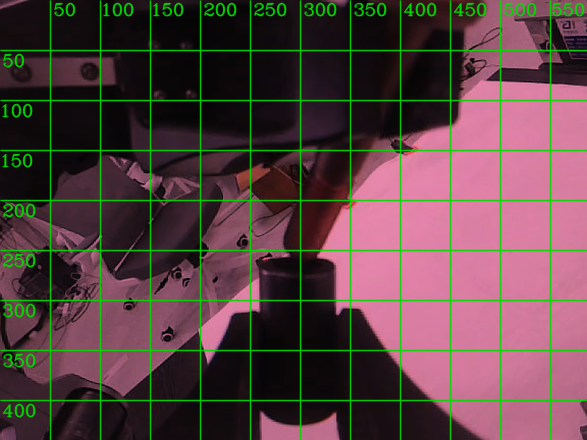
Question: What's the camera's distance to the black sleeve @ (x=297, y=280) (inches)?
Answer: 4 in

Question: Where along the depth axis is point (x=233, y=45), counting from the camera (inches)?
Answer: 4 in

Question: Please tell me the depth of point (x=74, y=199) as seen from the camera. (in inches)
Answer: 88 in

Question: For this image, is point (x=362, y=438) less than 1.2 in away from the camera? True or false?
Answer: false

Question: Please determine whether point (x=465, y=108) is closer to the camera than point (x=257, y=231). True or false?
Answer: true

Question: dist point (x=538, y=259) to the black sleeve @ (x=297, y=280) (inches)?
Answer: 17 in

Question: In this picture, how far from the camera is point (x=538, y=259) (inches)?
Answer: 19 in

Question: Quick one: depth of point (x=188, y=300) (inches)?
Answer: 99 in

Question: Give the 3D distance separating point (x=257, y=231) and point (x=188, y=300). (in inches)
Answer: 20 in

